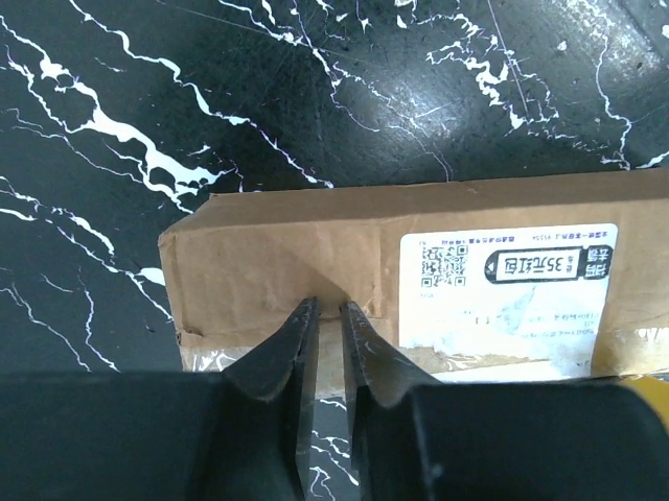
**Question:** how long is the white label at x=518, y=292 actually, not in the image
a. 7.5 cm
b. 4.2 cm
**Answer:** a

